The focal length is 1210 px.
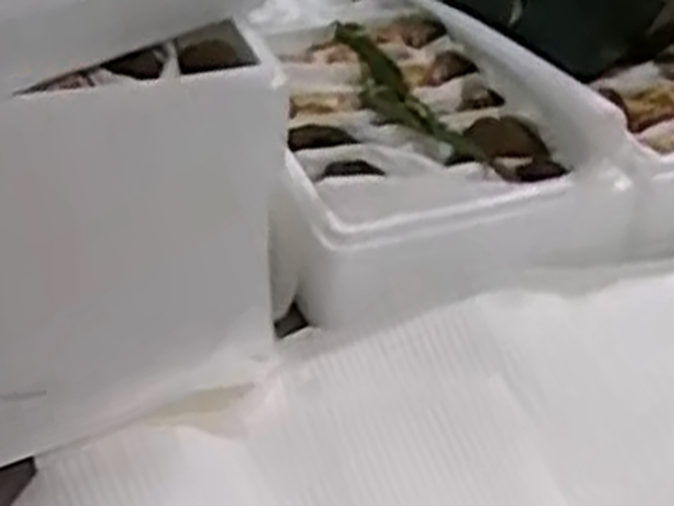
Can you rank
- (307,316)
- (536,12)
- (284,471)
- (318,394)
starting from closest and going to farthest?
(284,471)
(318,394)
(307,316)
(536,12)

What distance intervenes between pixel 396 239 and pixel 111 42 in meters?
0.21

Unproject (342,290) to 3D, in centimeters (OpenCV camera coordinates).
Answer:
(0.3, 2.3, 74.6)

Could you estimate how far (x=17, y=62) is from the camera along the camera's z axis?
0.67 meters

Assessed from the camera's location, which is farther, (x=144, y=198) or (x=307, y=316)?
(x=307, y=316)

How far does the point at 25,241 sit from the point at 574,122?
1.228 ft

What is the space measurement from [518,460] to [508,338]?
91 mm

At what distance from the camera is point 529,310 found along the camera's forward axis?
769mm

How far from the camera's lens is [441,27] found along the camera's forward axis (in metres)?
0.95

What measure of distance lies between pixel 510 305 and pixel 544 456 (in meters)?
0.12

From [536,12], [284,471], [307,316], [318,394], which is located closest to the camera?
[284,471]

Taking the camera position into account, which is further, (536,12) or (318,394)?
(536,12)

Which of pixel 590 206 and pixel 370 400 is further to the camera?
pixel 590 206

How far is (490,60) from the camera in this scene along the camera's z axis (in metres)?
0.90

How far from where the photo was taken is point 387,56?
3.028 feet

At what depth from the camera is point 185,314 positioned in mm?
760

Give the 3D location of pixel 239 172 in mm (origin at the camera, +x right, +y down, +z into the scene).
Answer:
(-59, -49, 732)

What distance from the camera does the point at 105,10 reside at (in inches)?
26.29

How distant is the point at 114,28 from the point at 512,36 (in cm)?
34.9

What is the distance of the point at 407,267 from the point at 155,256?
0.513 feet

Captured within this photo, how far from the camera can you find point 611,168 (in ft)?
2.62

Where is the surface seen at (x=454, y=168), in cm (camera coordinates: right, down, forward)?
(7.9, -5.7, 82.7)

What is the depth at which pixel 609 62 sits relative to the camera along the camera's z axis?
898 mm
